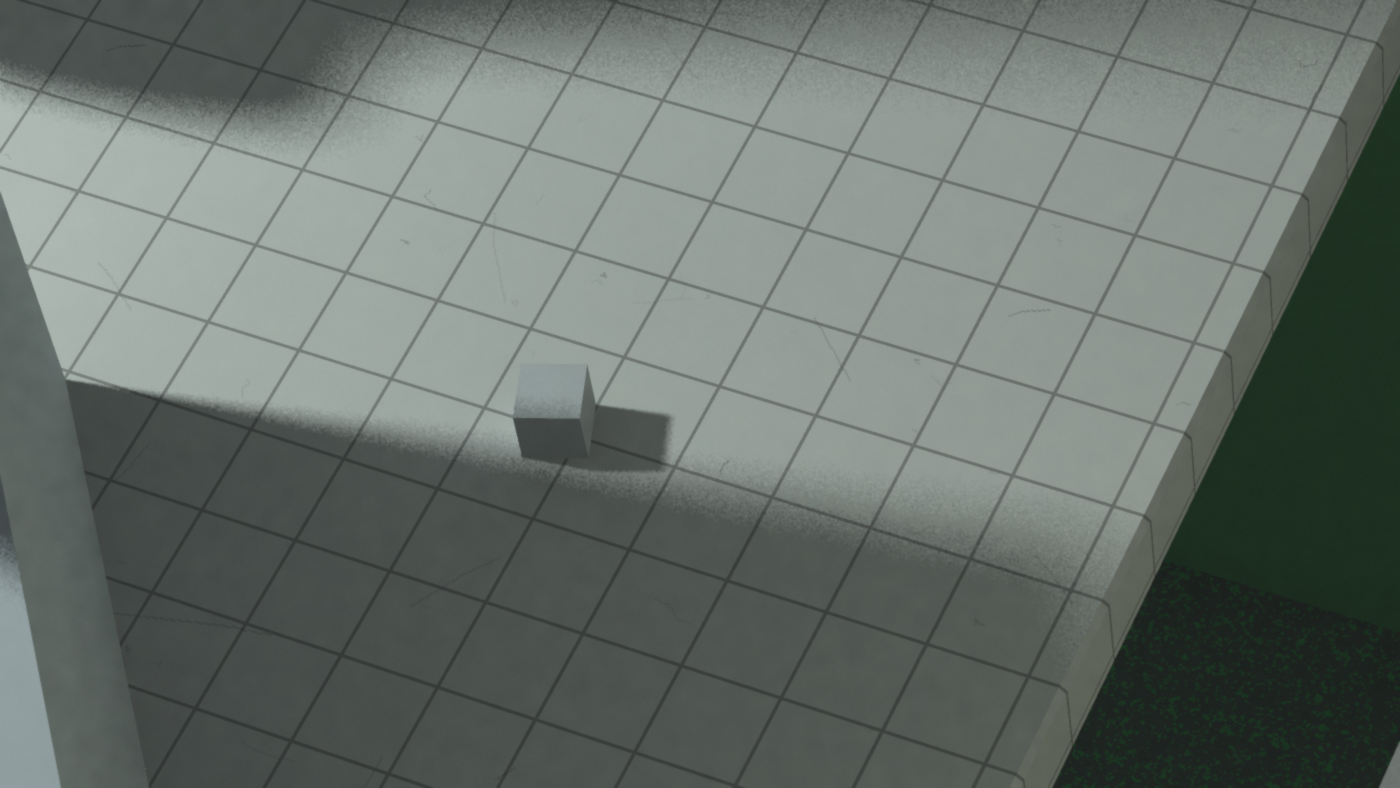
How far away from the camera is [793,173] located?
1.55m

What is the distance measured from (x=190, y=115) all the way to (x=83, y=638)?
278 millimetres

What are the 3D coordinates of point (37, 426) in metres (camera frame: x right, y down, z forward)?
(-0.169, 0.008, 1.379)

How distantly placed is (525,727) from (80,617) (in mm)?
143

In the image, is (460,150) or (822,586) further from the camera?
(460,150)

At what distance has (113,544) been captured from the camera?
4.912ft

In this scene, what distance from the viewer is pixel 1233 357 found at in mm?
1497

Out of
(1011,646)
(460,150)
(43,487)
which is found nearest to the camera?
(43,487)

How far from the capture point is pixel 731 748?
4.704 feet

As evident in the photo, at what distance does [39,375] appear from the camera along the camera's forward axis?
1434mm

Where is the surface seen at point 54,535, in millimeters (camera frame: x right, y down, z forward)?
(-160, 35, 1342)

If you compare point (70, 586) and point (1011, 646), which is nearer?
point (70, 586)

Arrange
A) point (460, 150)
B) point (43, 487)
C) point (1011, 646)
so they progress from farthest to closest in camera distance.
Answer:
point (460, 150) → point (1011, 646) → point (43, 487)

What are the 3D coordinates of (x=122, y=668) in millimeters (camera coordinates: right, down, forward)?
(-156, 74, 1463)

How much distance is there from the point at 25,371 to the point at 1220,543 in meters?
1.26

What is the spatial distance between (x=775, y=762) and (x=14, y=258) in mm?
246

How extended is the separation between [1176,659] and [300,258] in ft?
3.57

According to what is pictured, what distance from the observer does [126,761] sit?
4.557ft

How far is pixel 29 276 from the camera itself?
149.5 centimetres

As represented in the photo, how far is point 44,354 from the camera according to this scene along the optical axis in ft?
4.84

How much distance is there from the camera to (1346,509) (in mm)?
2504

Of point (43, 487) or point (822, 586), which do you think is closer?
point (43, 487)

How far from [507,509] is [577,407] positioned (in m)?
0.04
